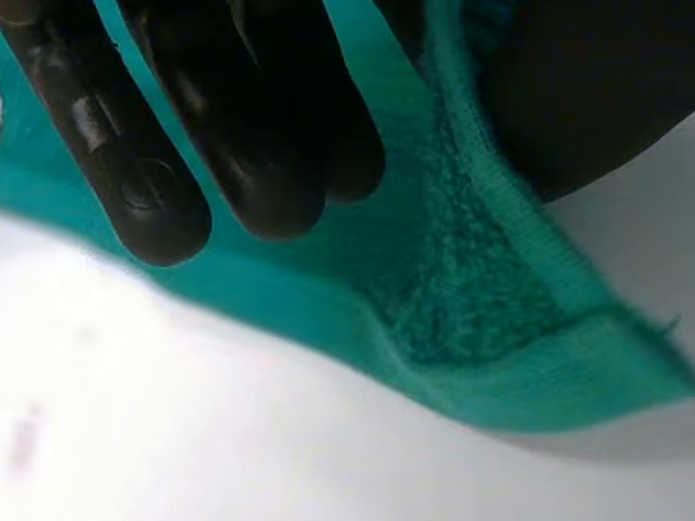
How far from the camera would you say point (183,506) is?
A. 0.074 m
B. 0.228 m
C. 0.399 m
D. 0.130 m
B
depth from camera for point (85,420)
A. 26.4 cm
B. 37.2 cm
A
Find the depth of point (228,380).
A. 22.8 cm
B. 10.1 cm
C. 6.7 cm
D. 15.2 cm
A
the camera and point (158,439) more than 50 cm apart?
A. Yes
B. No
B
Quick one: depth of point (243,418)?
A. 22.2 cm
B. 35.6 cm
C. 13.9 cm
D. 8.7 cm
A
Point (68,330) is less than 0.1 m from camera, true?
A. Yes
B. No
B
